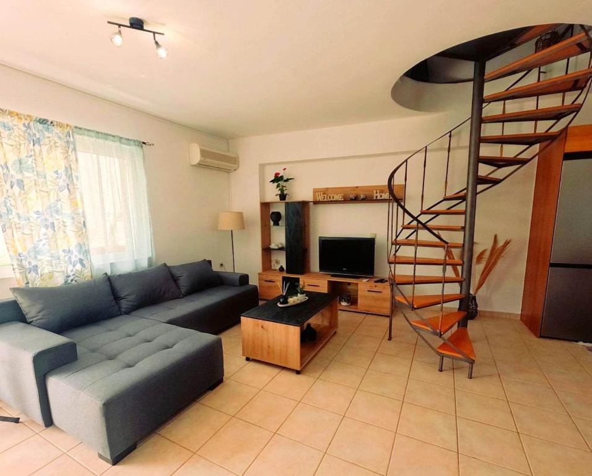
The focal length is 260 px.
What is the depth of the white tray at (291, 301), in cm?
272.2
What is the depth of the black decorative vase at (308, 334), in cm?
277.0
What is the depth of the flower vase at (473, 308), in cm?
340.4
